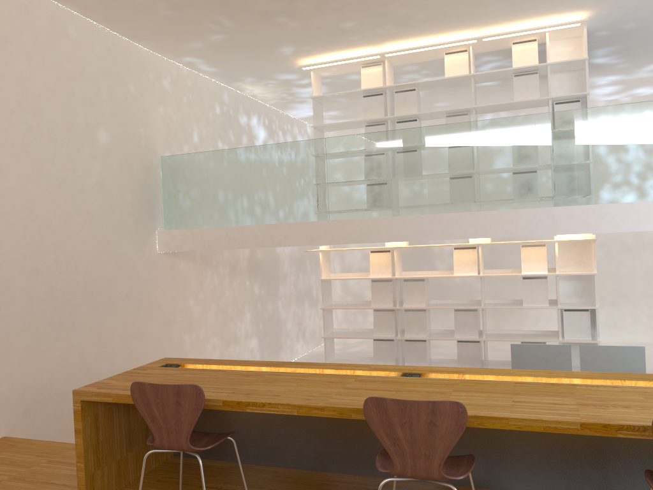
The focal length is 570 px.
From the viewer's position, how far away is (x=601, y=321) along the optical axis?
9224mm

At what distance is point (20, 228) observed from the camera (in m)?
4.23

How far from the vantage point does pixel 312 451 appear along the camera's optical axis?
3.18 meters

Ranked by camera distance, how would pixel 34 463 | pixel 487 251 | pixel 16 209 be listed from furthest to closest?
pixel 487 251 → pixel 16 209 → pixel 34 463

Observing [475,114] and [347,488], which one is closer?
[347,488]

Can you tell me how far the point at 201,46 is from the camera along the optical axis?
5742 millimetres

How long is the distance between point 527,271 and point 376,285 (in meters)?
1.59

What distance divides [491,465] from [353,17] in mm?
3982

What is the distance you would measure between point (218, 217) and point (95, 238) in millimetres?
1181

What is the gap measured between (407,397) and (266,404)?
605 mm

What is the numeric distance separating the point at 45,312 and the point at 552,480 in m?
3.75

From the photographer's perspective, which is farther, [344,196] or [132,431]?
[344,196]

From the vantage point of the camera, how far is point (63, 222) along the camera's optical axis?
15.2ft

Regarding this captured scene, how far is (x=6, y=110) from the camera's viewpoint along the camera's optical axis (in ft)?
13.7

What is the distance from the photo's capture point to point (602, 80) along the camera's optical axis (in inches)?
308

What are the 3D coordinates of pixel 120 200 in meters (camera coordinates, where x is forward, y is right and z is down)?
(5.28, -1.92, -0.42)

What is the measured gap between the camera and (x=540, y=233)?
14.8 feet

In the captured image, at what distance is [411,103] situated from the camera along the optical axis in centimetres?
610

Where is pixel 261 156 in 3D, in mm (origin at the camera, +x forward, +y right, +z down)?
(5450, -624, -851)

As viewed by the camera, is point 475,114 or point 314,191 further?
point 475,114

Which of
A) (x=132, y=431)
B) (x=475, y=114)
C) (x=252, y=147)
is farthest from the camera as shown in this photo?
(x=475, y=114)

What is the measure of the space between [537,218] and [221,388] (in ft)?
9.73

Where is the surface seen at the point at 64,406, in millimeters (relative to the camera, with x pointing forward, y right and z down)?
(4561, -2111, 1299)
